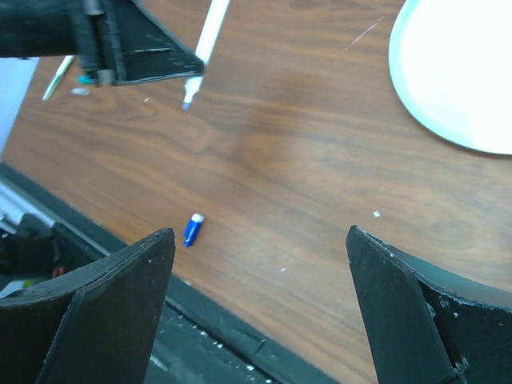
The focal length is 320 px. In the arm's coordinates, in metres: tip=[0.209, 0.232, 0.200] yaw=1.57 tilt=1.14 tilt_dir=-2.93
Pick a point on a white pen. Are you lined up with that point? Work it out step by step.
White pen: at (209, 26)
Spot straight below the gripper: (338, 251)
Error right in the image ≈ -0.082 m
Error up in the image ≈ 0.197 m
Image right, in the arm's axes = (cos(yaw), sin(yaw)) = (cos(1.57), sin(1.57)) = (0.001, 1.000)
Image up, in the arm's axes = (-sin(yaw), cos(yaw)) = (-1.000, 0.001)
Move = error right × image right + error up × image up = -0.082 × (0.001, 1.000) + 0.197 × (-1.000, 0.001) = (-0.197, -0.082) m
Goal = tip + move = (0.209, 0.232) + (-0.197, -0.082) = (0.012, 0.150) m
Length of the move = √((-0.197)² + (-0.082)²) = 0.213 m
Lined up (within 0.02 m)? 0.213 ≥ 0.02, so no
